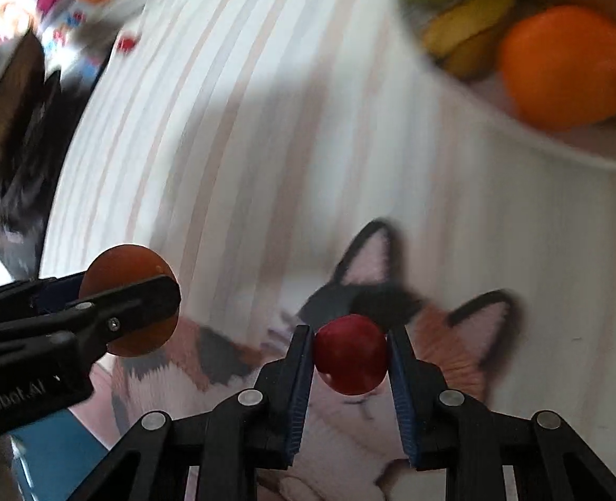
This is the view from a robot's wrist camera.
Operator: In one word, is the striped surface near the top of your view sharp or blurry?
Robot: Blurry
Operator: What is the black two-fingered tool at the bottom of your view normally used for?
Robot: Grasping and holding objects
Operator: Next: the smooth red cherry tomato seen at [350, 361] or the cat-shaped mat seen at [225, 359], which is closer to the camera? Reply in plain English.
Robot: Comparing the smooth red cherry tomato seen at [350, 361] and the cat-shaped mat seen at [225, 359], the smaller distance from the camera belongs to the smooth red cherry tomato.
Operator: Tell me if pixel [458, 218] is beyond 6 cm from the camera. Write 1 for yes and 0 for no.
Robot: 1
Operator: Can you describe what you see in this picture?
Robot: My black gripper is around a small, round red object above a striped surface printed with a cat, with another round object by a black gripper part at the left and a container holding orange and yellow items at the top right.
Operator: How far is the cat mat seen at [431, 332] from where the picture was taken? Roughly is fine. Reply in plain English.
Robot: From where the picture was taken, the cat mat seen at [431, 332] is about 14 cm away.
